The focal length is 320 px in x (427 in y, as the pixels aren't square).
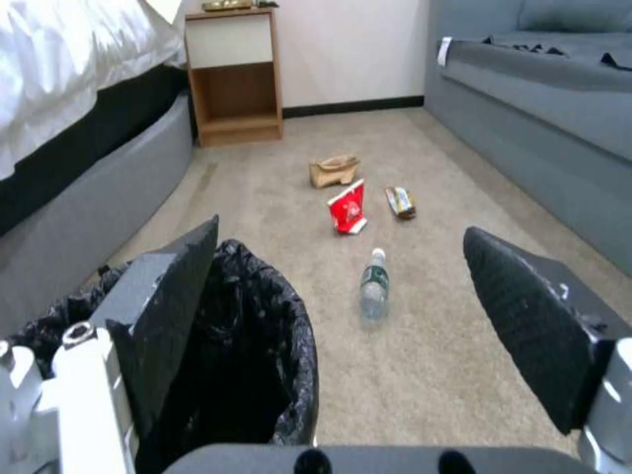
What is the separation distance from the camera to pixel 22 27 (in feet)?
1.846

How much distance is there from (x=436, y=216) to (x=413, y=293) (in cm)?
30.6

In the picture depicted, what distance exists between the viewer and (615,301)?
25.83 inches

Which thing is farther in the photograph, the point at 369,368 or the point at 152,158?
the point at 152,158

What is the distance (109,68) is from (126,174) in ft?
0.701

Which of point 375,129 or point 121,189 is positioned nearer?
point 121,189

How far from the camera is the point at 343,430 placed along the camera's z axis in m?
0.487

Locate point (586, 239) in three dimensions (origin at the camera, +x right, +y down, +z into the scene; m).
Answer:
(0.673, 0.006, 0.792)

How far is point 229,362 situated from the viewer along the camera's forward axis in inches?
13.58

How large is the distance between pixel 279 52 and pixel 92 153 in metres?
1.133

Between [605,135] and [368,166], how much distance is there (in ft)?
2.318

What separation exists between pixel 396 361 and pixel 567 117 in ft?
2.199

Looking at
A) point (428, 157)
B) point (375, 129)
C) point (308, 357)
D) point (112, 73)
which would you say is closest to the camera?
point (308, 357)

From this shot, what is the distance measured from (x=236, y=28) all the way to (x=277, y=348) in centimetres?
134.8

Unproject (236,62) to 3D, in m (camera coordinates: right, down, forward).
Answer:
(-0.351, -0.578, 1.423)

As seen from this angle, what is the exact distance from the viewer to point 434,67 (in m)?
1.615

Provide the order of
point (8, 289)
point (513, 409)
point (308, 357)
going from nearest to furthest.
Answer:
point (308, 357) → point (513, 409) → point (8, 289)

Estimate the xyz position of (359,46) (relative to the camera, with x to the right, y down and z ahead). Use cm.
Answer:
(23.5, -77.1, 173.5)

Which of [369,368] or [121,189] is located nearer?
[369,368]

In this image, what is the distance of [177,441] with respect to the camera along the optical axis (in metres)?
0.367

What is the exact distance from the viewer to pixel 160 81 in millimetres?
1235

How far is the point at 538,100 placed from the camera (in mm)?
903

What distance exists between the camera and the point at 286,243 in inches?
34.87
